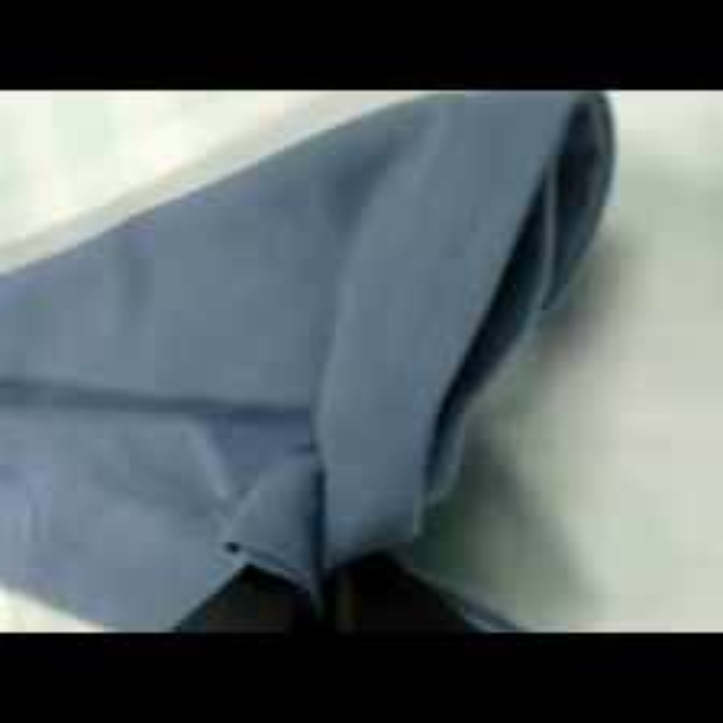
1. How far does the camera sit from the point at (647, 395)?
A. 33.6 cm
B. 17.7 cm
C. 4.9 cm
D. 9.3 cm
B
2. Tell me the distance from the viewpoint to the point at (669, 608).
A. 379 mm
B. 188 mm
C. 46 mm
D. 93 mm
B
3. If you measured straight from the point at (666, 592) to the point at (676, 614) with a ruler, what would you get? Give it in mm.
6 mm.
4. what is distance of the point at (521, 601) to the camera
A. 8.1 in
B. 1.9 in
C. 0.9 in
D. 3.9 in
A
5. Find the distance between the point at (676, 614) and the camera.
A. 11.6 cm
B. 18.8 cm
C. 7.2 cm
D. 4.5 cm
B
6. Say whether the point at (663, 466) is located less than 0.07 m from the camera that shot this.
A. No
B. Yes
A
